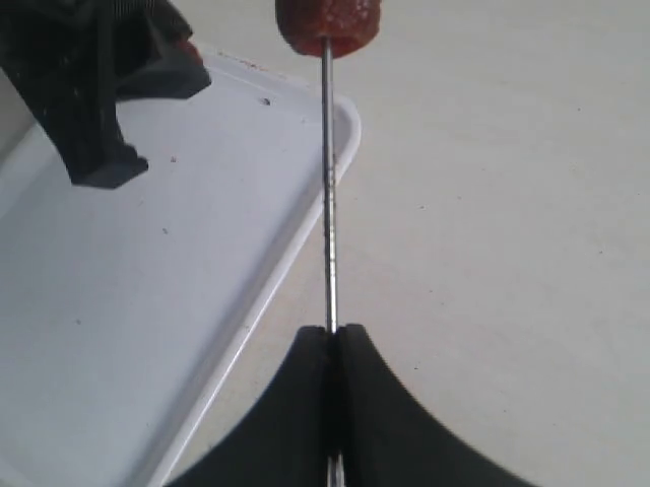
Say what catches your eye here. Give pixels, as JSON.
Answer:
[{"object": "thin metal skewer", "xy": [327, 194]}]

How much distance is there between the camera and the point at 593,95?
28.6 centimetres

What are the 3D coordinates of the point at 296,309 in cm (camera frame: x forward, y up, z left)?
(25.7, -4.4, 1.4)

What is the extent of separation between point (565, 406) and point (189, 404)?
17.3 centimetres

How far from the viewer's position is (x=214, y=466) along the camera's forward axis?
0.066 m

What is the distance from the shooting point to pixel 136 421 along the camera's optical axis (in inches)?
9.68

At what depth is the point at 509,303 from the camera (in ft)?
0.803

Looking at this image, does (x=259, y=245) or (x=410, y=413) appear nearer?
(x=410, y=413)

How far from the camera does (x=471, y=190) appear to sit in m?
0.272

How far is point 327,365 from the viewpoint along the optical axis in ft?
0.329

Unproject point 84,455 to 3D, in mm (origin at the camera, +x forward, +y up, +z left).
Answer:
(243, -111, 115)

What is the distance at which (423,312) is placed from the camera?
0.248 meters

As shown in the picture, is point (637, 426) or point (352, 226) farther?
point (352, 226)

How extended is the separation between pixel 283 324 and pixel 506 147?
15.5cm

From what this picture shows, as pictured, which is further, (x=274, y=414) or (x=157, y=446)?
(x=157, y=446)

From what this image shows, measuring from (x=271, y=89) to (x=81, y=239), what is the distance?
144 mm

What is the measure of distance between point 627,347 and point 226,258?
199mm

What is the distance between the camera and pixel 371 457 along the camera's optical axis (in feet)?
0.219
